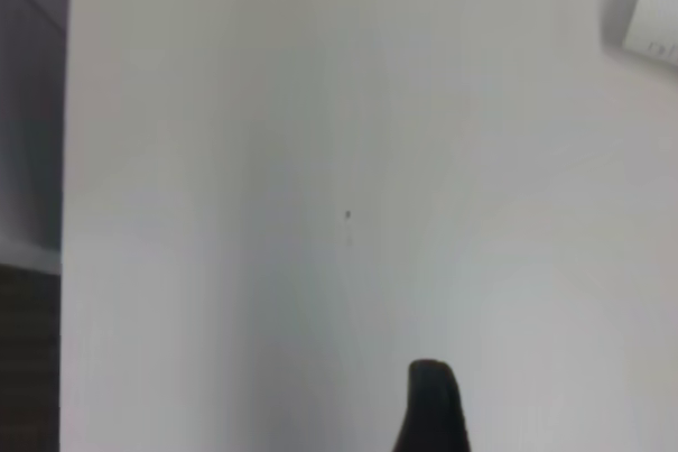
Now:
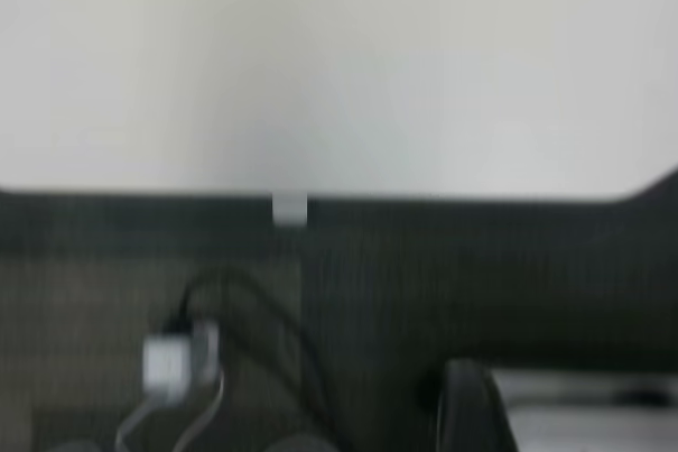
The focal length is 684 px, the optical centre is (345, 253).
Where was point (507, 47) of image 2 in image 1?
[518, 402]
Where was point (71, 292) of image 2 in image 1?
out of view
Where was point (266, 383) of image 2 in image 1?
out of view
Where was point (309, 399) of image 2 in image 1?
out of view
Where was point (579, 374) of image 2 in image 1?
out of view
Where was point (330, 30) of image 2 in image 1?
[360, 395]
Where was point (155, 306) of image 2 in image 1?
out of view
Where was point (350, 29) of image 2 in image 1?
[377, 393]
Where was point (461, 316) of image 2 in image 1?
out of view
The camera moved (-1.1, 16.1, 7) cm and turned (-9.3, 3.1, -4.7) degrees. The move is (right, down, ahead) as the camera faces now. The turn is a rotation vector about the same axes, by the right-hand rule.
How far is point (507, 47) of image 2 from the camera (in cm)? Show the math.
In image 1: (518, 402)
Lens distortion: small
Without the rotation = (518, 402) rotated by (9.3, -3.1, 4.7) degrees = (468, 299)
Parallax in y = 299 - 47 = 252 px
Pixels from centre = 299 - 253 = 46 px
Depth = (focal length * move down - pixels from centre * move ahead) / parallax = (684 * 16.1 - 46 * 7) / 252 = (11012.4 - 322) / 252 = 10690.4 / 252 = 42.4 cm
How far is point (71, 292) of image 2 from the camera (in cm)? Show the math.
In image 1: out of view, so can't triangulate
Estimated depth ≈ 85.0 cm
